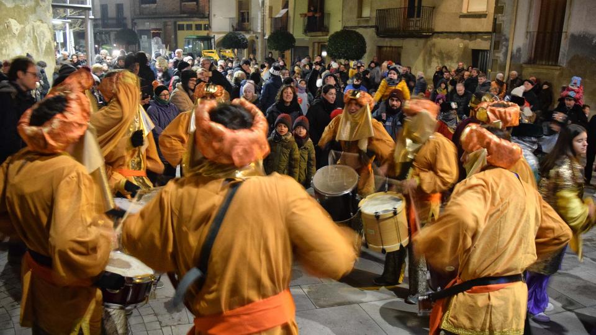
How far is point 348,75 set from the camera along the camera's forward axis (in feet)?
63.5

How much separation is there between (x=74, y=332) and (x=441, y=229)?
2.19 m

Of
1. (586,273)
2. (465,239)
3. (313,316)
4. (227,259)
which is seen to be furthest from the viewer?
(586,273)

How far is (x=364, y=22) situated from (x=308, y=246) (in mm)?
28699

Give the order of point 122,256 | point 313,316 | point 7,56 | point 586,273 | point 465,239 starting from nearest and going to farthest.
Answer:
point 465,239, point 122,256, point 313,316, point 586,273, point 7,56

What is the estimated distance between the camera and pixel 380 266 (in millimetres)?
6203

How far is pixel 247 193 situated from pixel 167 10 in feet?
213

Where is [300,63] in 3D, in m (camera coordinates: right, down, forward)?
(0.09, -4.35, 22.25)

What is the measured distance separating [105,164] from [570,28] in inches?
623

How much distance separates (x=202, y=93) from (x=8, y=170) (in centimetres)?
321

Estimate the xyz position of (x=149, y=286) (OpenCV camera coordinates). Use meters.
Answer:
(-0.94, 0.76, 3.38)

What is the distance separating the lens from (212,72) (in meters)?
11.2

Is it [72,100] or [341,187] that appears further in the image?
[341,187]

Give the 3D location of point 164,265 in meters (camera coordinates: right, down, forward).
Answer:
(-0.63, 0.46, 2.50)

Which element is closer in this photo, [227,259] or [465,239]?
[227,259]

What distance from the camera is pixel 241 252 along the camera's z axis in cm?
232

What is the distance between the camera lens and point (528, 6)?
59.3ft

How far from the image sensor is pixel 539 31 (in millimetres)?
17875

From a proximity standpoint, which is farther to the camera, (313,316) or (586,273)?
(586,273)

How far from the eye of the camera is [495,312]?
9.78 ft

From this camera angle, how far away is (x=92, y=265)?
2844 mm

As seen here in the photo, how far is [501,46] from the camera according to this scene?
1905 cm

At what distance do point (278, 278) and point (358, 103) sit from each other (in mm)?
4134
